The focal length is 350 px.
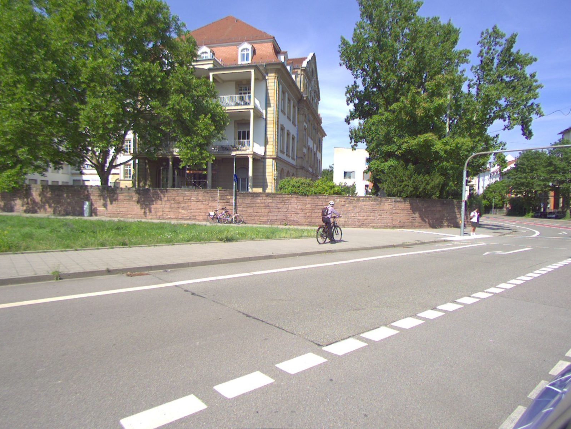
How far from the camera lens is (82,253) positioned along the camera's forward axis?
9534mm

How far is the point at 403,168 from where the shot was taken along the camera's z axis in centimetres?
2753

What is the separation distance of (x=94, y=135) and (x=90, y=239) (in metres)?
15.1

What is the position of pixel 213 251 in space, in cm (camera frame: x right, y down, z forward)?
(-226, 111, 1101)

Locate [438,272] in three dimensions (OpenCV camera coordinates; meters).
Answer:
(3.84, 1.40, 9.06)

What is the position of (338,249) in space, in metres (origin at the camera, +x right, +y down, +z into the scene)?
(1.97, 1.26, 13.32)

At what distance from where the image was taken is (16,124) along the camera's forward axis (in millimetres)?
21813

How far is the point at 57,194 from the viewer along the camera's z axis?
91.8 feet

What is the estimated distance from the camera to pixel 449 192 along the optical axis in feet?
104

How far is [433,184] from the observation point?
2617cm

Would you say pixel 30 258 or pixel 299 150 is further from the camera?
pixel 299 150

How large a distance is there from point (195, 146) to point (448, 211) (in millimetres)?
21170

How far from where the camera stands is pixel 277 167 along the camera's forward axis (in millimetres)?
37478

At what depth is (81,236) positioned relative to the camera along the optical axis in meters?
11.8

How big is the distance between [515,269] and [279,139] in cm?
3099

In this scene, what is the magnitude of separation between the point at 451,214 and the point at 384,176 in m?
7.34

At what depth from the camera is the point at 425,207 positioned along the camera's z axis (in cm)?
2838

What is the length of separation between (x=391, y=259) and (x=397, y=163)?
1708 cm

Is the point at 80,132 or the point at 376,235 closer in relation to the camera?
the point at 376,235

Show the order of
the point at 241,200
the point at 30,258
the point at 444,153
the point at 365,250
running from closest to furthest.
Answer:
the point at 30,258 → the point at 365,250 → the point at 241,200 → the point at 444,153

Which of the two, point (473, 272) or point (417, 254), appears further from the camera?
point (417, 254)

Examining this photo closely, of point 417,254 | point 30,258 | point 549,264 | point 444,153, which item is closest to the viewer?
point 30,258

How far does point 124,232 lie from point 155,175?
2838cm
